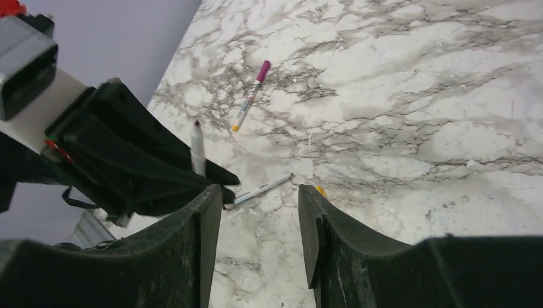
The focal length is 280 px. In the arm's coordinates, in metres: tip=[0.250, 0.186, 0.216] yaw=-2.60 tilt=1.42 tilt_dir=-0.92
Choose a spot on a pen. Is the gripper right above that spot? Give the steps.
Pen: at (266, 63)
Where the gripper would land: (373, 249)
Offset right in the image ≈ -0.125 m
Offset up in the image ≈ 0.335 m
Image right, in the arm's axes = (cos(yaw), sin(yaw)) = (cos(-2.60), sin(-2.60)) = (-0.857, -0.516)
Image up, in the arm's axes = (-sin(yaw), cos(yaw)) = (0.516, -0.857)
Move = offset right · image right + offset up · image up = -0.125 · (-0.857, -0.516) + 0.335 · (0.516, -0.857) = (0.280, -0.223) m
Goal = tip + move = (0.250, 0.186) + (0.280, -0.223) = (0.530, -0.037) m
Distance to move = √(0.280² + (-0.223)²) = 0.358 m
Lined up (within 0.02 m)? 0.358 ≥ 0.02, so no
